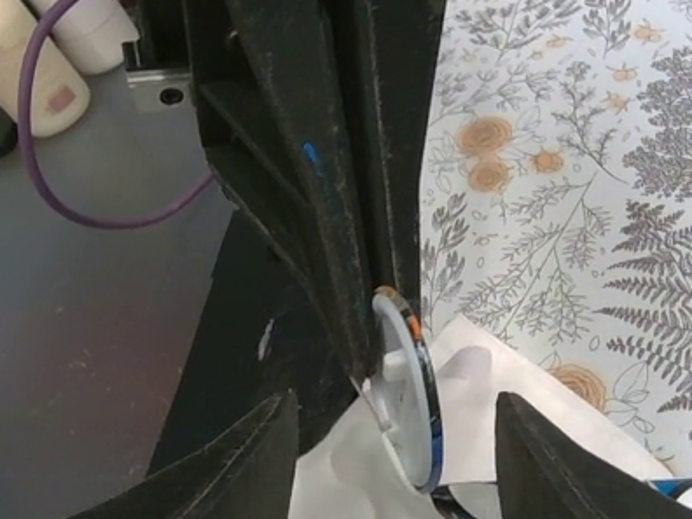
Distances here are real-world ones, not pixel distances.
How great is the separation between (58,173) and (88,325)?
0.212 m

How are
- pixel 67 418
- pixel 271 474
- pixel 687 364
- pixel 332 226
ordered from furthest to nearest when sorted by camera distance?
pixel 67 418 → pixel 687 364 → pixel 332 226 → pixel 271 474

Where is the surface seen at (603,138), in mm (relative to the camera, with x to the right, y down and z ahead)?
(167, -78, 441)

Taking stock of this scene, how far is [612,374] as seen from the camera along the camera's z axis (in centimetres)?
33.4

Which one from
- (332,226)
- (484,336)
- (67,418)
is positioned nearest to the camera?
(332,226)

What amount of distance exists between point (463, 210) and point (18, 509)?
335 millimetres

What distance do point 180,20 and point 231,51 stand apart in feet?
0.071

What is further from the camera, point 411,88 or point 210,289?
point 210,289

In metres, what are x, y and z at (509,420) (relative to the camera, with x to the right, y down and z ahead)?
(0.031, 0.030, 0.126)

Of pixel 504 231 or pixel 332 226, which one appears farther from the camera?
pixel 504 231

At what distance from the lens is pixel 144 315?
49.5 centimetres

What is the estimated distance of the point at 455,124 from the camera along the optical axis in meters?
0.503

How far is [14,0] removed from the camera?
2.157 feet

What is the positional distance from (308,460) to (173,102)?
215mm

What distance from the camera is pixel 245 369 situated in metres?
0.428

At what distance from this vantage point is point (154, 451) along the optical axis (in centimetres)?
41.3

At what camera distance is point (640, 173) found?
16.23 inches

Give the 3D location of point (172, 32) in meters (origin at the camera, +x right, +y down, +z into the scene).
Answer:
(-0.043, -0.056, 0.178)

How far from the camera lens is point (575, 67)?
497 mm

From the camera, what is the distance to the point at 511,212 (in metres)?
0.430

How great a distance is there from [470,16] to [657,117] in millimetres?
208

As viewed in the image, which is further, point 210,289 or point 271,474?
point 210,289

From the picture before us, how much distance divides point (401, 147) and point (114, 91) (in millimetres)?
648
